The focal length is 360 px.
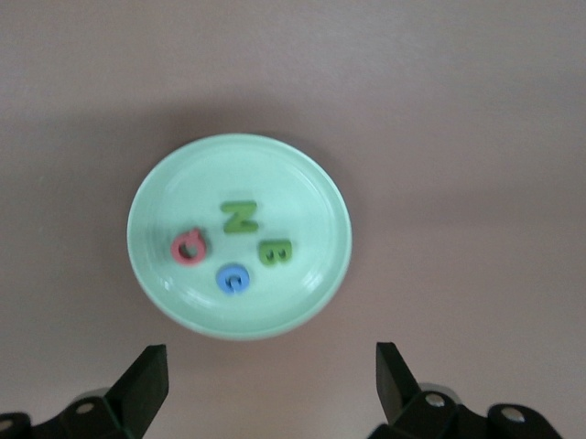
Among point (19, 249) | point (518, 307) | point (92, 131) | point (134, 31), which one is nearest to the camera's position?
point (134, 31)

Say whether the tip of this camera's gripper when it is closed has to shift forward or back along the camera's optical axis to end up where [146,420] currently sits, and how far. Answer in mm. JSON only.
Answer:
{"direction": "back", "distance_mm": 37}

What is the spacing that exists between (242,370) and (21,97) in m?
0.334

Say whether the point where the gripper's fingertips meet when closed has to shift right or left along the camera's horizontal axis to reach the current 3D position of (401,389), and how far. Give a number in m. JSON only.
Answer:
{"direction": "right", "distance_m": 0.045}

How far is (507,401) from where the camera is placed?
1.460ft

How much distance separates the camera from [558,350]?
42.2 cm

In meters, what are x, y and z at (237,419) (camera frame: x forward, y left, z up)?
(0.422, 0.069, -0.238)

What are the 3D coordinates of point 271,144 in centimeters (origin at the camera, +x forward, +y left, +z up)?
(29.1, 1.9, 6.3)

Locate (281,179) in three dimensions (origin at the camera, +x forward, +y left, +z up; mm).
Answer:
(318, 12, 37)

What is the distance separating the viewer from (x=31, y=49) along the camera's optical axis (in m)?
0.273

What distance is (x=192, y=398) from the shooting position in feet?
1.331

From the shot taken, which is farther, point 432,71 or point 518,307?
point 518,307

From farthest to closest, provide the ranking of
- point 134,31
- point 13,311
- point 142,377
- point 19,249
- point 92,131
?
1. point 13,311
2. point 19,249
3. point 92,131
4. point 134,31
5. point 142,377

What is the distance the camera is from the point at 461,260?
36.8cm

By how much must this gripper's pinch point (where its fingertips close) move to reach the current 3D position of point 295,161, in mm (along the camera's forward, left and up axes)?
(139, -11, 111)

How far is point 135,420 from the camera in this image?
0.388ft

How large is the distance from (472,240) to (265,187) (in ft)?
0.714

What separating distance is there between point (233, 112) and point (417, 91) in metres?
0.159

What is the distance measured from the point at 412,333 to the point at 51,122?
408mm

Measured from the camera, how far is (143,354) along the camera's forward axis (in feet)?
0.454

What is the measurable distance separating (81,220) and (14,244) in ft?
0.226

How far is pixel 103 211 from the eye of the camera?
32.2 cm

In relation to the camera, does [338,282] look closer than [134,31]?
No

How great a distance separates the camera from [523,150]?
0.330m

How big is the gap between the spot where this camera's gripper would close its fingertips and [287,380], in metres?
0.272

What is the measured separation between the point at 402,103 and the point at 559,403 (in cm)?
44.4

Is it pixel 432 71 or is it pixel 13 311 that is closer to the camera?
pixel 432 71
